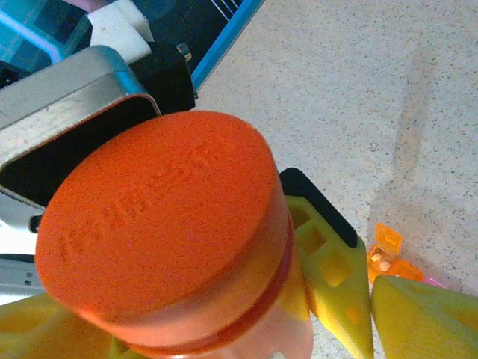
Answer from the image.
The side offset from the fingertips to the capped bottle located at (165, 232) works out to 1.4 cm left.
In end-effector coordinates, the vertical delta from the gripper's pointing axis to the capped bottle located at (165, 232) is 4.3 cm up.
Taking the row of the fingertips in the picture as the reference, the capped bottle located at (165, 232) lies above it.
